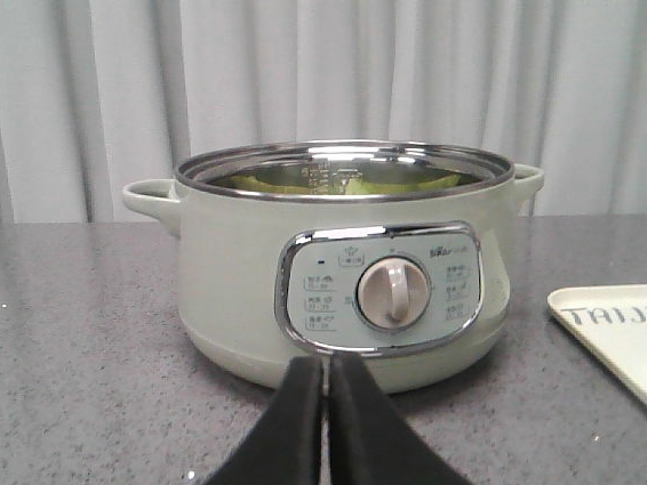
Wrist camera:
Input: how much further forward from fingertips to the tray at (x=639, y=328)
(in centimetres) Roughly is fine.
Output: I'd say 28 centimetres.
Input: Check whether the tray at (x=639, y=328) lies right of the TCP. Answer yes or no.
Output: yes
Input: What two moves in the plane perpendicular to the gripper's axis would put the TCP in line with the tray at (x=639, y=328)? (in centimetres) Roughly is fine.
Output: The gripper should go 25 centimetres right and 14 centimetres down.
